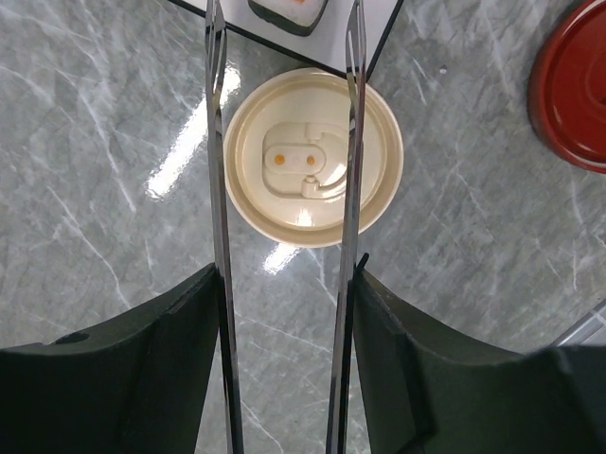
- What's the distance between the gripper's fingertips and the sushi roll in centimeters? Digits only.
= 13.2
